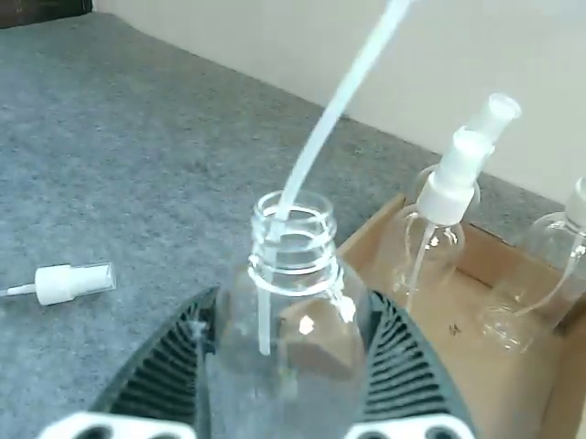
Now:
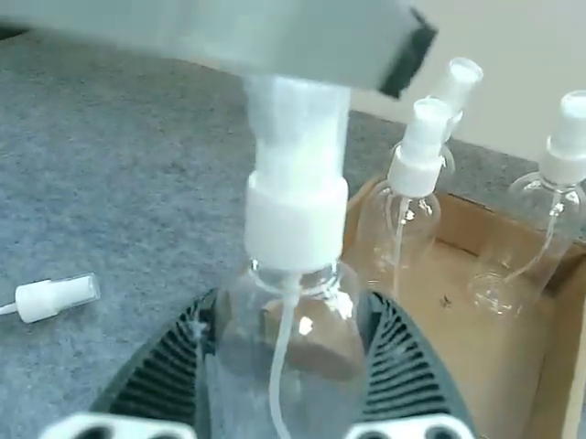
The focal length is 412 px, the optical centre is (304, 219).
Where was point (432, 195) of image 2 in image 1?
[458, 224]
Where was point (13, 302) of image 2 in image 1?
[31, 283]
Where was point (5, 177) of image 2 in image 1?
[32, 158]
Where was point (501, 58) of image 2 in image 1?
[529, 94]
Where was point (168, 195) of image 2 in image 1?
[189, 193]
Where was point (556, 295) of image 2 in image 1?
[566, 334]
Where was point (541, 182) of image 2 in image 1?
[565, 223]
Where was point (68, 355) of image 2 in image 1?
[79, 341]
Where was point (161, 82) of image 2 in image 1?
[191, 81]
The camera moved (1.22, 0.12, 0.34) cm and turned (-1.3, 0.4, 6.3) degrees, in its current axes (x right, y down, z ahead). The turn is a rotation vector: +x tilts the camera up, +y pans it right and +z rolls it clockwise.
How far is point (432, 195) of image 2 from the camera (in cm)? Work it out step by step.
Match in image 1: (458, 224)
Lens distortion: small
Corrected for the turn = (458, 224) rotated by (1.3, -0.4, -6.3) degrees = (454, 198)
Parallax in x = 454 - 432 = 22 px
Pixels from centre = 454 - 304 = 150 px
Depth = (focal length * move right - pixels from centre * move ahead) / parallax = (412 * 1.22 - 150 * 0.34) / 22 = (502.64 - 51) / 22 = 451.64 / 22 = 20.5 cm
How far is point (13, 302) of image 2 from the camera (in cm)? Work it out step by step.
Match in image 1: (31, 283)
Lens distortion: small
Corrected for the turn = (31, 283) rotated by (1.3, -0.4, -6.3) degrees = (36, 303)
Parallax in x = 36 - 13 = 23 px
Pixels from centre = 36 - 304 = -268 px
Depth = (focal length * move right - pixels from centre * move ahead) / parallax = (412 * 1.22 - (-268) * 0.34) / 23 = (502.64 - (-91.12)) / 23 = 593.76 / 23 = 25.8 cm
